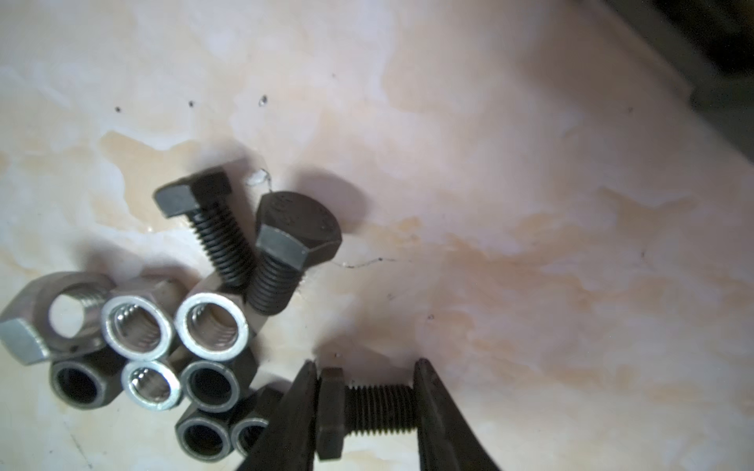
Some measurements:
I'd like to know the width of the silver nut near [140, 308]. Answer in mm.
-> 22 millimetres
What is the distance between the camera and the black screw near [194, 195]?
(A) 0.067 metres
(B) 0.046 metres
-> A
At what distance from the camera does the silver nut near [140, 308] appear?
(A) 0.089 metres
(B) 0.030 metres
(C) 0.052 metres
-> A
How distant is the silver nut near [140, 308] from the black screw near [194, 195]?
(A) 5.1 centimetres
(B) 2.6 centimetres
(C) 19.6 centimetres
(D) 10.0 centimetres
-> A
